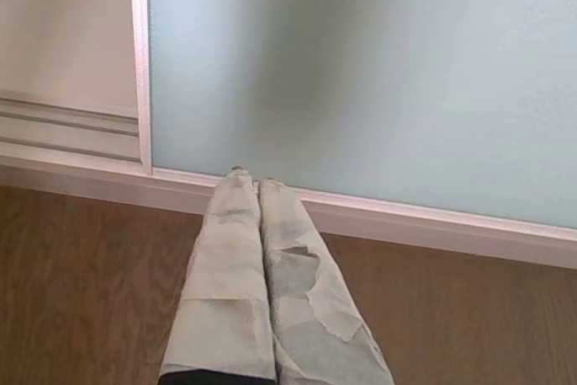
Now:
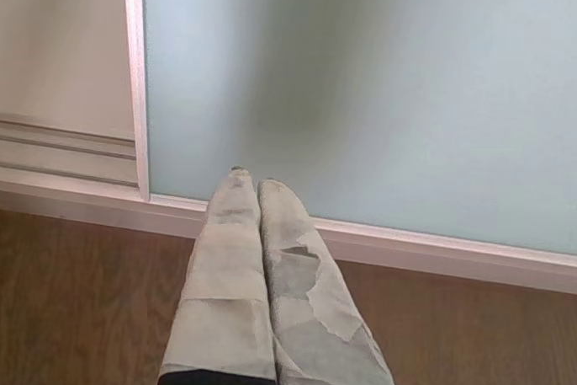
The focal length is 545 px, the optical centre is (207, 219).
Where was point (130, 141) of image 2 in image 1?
[133, 120]
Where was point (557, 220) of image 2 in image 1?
[548, 190]
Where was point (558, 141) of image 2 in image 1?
[547, 108]
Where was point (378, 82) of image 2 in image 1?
[373, 49]
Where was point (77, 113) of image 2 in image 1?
[81, 91]
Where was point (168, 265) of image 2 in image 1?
[170, 240]
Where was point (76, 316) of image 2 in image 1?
[80, 287]
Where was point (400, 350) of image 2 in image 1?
[397, 320]
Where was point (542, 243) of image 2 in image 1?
[535, 214]
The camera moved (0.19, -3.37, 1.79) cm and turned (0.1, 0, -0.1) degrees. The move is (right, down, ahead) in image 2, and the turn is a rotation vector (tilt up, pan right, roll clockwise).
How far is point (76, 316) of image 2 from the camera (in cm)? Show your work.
Match in image 1: (80, 287)
Lens distortion: small
With the camera's turn undone = (80, 287) rotated by (-0.1, 0, 0.1) degrees = (80, 288)
Disparity in y = 288 - 316 = -28 px
Pixels from centre = 288 - 219 = 69 px
Depth = (focal length × move down - pixels from centre × move ahead) / disparity = (545 × (-3.37) - 69 × 1.79) / (-28) = (-1836.65 - 123.51) / (-28) = -1960.16 / (-28) = 70.0 cm
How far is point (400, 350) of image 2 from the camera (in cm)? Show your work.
Match in image 1: (397, 320)
Lens distortion: small
With the camera's turn undone = (397, 320) rotated by (-0.1, 0, 0.1) degrees = (397, 321)
Disparity in y = 321 - 350 = -29 px
Pixels from centre = 321 - 219 = 102 px
Depth = (focal length × move down - pixels from centre × move ahead) / disparity = (545 × (-3.37) - 102 × 1.79) / (-29) = (-1836.65 - 182.58) / (-29) = -2019.23 / (-29) = 69.6 cm
